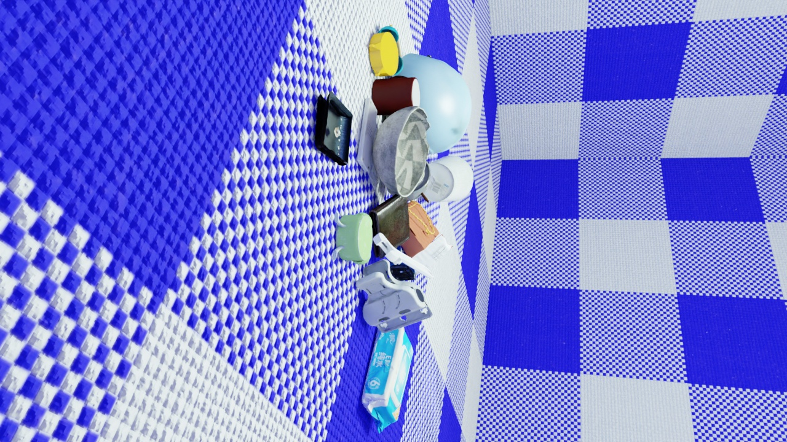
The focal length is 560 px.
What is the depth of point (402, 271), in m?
1.26
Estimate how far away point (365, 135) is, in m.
1.08
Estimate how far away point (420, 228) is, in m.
1.30
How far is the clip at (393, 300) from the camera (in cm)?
108.2
